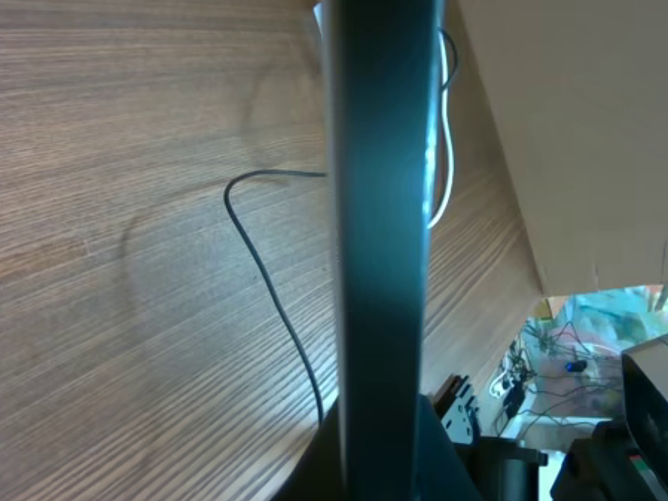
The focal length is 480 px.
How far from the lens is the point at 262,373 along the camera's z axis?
44.8 centimetres

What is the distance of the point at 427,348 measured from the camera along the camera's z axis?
0.634m

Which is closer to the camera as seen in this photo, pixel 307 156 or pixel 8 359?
pixel 8 359

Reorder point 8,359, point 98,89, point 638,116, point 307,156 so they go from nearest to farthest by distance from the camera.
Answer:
1. point 8,359
2. point 98,89
3. point 307,156
4. point 638,116

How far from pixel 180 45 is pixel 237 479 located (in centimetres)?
37.9

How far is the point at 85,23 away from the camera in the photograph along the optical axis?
38.4 cm

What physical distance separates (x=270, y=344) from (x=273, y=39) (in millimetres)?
317

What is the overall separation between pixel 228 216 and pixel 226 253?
34 mm

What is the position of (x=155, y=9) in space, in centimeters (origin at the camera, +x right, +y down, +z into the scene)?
(-15.1, -20.6, 42.6)

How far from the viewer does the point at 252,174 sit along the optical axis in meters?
0.472

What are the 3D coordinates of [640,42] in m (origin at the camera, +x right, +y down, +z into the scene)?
(0.467, -0.319, 0.684)

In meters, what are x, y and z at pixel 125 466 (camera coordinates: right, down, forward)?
(-0.147, 0.153, 0.358)

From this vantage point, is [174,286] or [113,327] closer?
[113,327]

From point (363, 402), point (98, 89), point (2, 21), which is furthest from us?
point (98, 89)

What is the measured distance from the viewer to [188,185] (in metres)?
0.424

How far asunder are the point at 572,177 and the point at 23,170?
2.636 ft

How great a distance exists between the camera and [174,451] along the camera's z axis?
0.383m

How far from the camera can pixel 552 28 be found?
2.483 feet

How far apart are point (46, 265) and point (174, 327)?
0.100 m

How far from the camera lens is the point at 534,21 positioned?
30.39 inches

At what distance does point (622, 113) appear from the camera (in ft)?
2.411

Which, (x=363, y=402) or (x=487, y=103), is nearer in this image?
(x=363, y=402)

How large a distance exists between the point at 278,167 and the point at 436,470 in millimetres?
455
